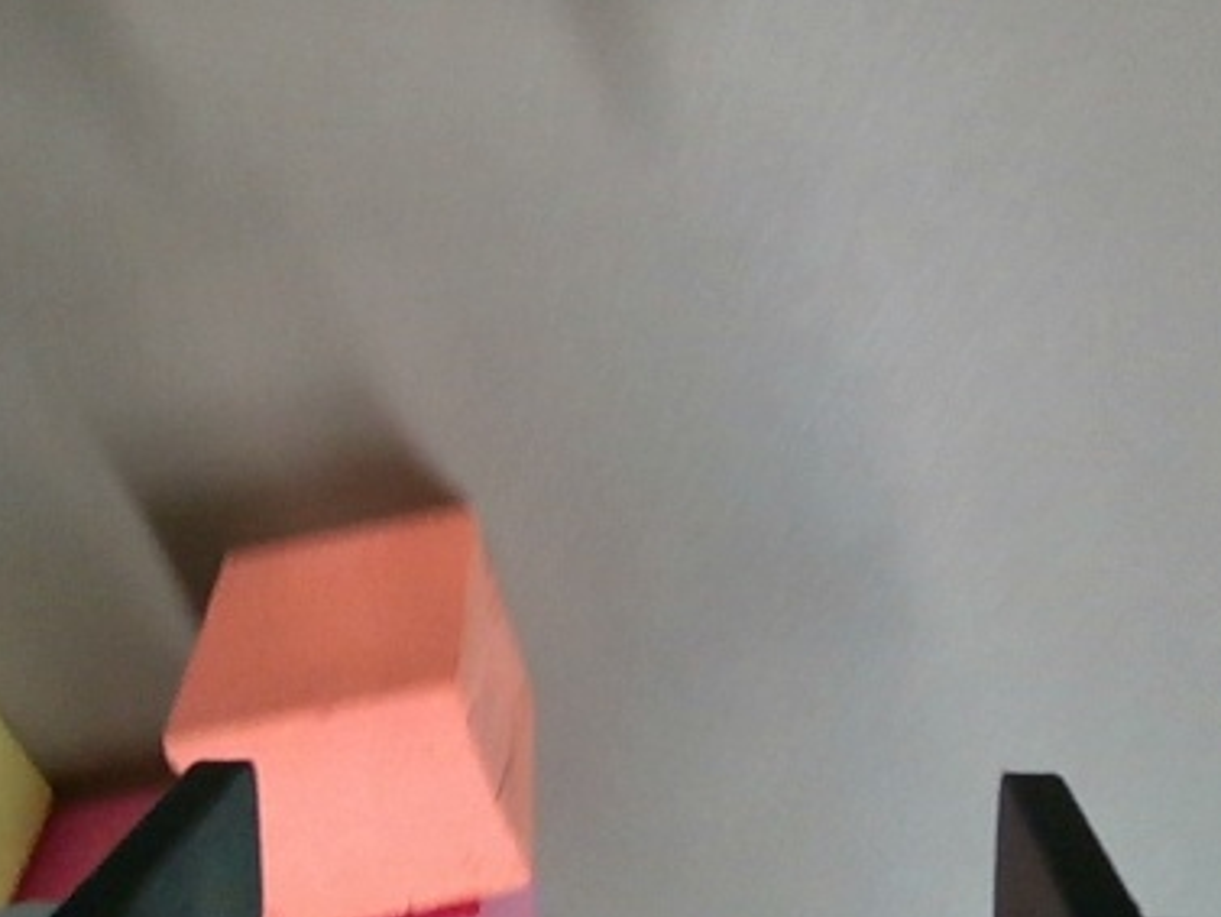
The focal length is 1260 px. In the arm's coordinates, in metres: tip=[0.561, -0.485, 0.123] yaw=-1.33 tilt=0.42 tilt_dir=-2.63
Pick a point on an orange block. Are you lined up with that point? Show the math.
Orange block: at (351, 714)
Spot straight below the gripper: (588, 374)
Gap right in the image ≈ -0.049 m
Gap up in the image ≈ -0.035 m
Image right, in the arm's axes = (cos(yaw), sin(yaw)) = (cos(-1.33), sin(-1.33)) = (0.238, -0.971)
Image up, in the arm's axes = (-sin(yaw), cos(yaw)) = (0.971, 0.238)
Move = gap right * image right + gap up * image up = -0.049 * (0.238, -0.971) + (-0.035) * (0.971, 0.238) = (-0.046, 0.039) m
New position = tip + move = (0.561, -0.485) + (-0.046, 0.039) = (0.515, -0.446) m
Length of the move = sqrt((-0.046)^2 + 0.039^2) = 0.060 m
Lined up (within 0.02 m)? 0.060 >= 0.02, so no
